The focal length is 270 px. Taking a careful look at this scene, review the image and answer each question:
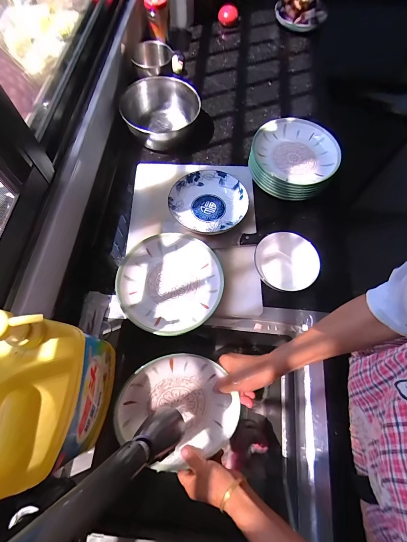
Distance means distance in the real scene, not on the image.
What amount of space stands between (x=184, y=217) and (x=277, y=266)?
0.235m

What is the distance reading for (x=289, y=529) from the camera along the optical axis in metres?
0.346

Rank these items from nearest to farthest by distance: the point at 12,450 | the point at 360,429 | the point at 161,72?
the point at 12,450 → the point at 360,429 → the point at 161,72

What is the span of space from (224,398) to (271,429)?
0.248m

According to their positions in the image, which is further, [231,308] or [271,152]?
[271,152]

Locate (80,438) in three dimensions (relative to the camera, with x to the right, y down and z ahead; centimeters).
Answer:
(-16.8, 22.9, 36.9)

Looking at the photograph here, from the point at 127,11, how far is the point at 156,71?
0.617ft

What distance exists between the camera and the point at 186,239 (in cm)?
56.7

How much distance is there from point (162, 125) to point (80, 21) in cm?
27.6

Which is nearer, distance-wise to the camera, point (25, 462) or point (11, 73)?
point (25, 462)

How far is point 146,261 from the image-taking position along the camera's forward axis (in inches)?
22.27

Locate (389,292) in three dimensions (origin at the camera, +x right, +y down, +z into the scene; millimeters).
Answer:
(252, 29, 365)

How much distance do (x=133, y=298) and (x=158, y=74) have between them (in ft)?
2.064

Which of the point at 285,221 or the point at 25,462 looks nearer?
the point at 25,462

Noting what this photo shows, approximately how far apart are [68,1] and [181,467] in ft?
4.008

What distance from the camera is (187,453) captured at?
457 millimetres

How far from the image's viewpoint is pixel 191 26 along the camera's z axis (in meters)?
1.045

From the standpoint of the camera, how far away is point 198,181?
2.181 feet

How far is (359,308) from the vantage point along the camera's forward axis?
1.335 ft

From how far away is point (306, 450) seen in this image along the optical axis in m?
0.480

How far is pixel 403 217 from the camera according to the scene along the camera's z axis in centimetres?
141.4

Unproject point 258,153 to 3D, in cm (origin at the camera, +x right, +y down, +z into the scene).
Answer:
(13.2, -28.5, 65.3)

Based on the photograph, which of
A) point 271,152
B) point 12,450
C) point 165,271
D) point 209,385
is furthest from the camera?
point 271,152
